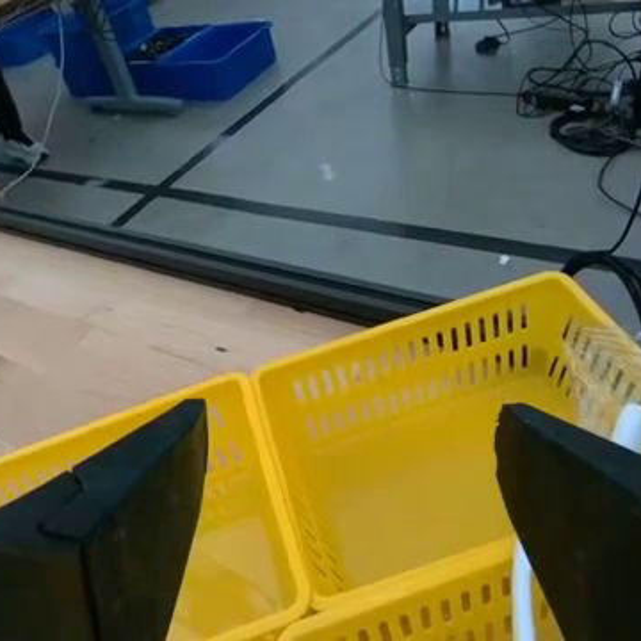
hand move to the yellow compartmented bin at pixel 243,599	left 32mm, then down 144mm, then forward 95mm
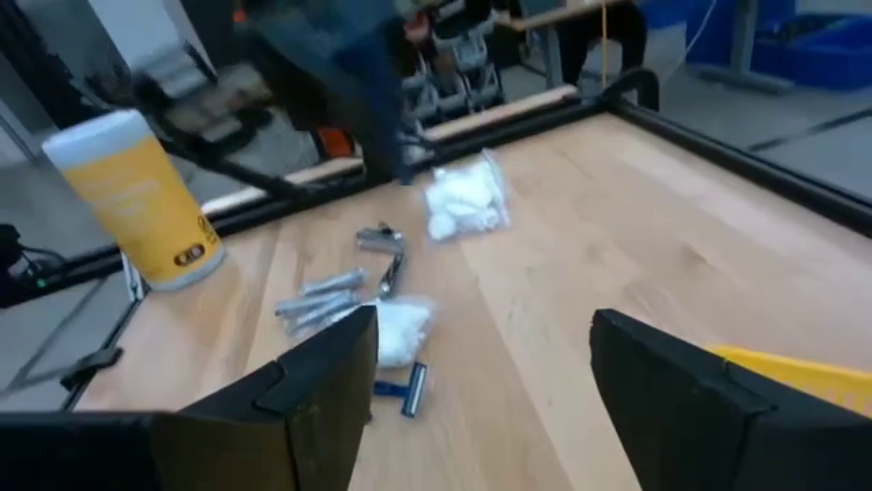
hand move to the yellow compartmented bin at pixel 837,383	right 187mm, then down 84mm, then forward 83mm
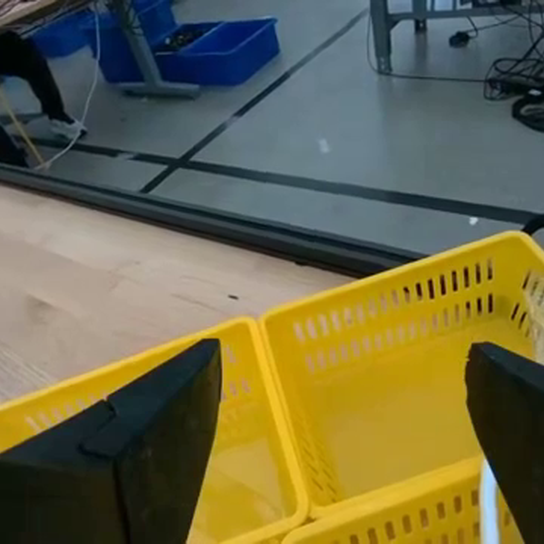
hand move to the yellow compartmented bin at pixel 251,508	left 32mm, then down 144mm, then forward 95mm
